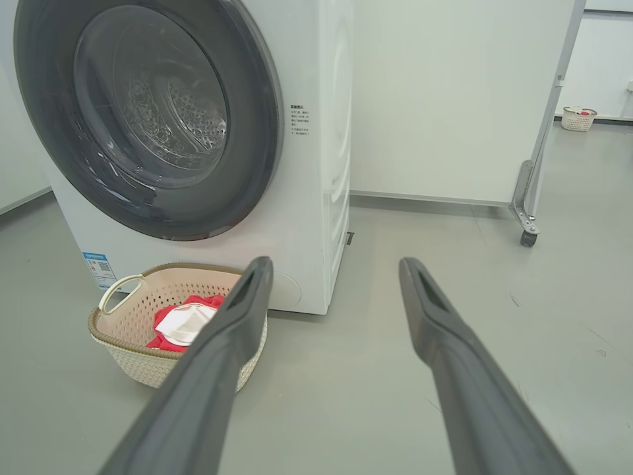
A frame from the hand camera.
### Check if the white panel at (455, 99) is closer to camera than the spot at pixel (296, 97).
no

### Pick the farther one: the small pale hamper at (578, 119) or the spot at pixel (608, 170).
small pale hamper at (578, 119)

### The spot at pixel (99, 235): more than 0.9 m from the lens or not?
no

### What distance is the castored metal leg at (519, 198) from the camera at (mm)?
1060

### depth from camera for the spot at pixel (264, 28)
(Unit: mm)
458

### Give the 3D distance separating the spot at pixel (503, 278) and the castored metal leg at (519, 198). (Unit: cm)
35.0

